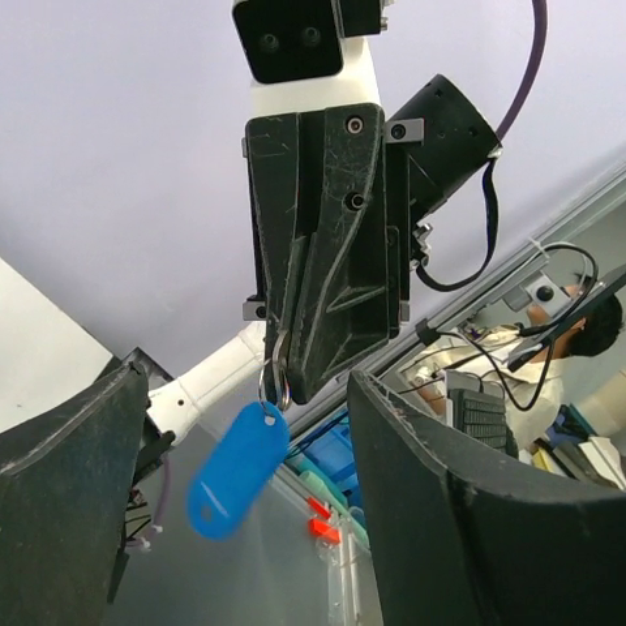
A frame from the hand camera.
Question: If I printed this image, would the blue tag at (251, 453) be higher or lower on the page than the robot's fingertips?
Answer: lower

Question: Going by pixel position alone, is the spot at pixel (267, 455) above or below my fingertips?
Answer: below

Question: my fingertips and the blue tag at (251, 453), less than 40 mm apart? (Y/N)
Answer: Y

